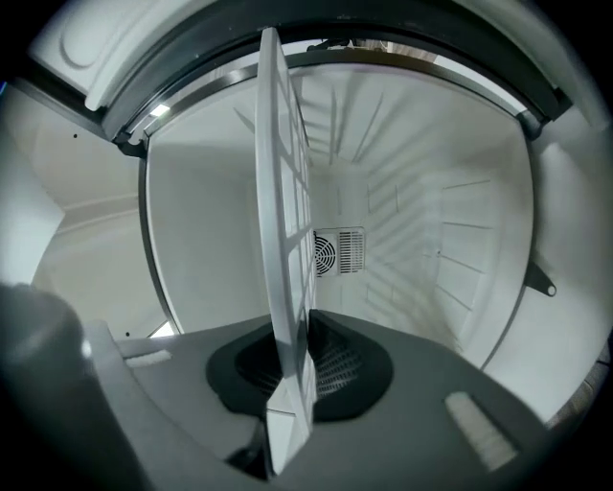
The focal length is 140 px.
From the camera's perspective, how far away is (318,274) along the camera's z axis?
0.954 feet

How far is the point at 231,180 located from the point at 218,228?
0.100 meters

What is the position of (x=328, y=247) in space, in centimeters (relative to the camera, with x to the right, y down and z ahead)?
(4.5, 0.9, 28.6)

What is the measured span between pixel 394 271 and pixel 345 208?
17.1 centimetres

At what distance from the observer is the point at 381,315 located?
0.295 meters

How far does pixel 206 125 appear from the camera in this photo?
4.34 inches

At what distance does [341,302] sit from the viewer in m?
0.303

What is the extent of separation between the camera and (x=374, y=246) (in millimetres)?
282

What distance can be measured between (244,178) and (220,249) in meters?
0.151

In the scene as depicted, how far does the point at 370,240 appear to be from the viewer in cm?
28.1

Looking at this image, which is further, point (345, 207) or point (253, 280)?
point (253, 280)

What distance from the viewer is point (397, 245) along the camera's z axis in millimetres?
270

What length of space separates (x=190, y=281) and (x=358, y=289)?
30.6cm

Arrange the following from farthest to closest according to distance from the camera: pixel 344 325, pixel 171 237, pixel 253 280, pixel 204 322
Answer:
pixel 253 280
pixel 204 322
pixel 171 237
pixel 344 325

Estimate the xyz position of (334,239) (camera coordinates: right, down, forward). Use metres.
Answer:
(0.058, -0.008, 0.284)

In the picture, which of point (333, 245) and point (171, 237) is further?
point (333, 245)

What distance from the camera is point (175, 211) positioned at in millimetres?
147

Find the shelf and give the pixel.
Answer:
[283, 240]
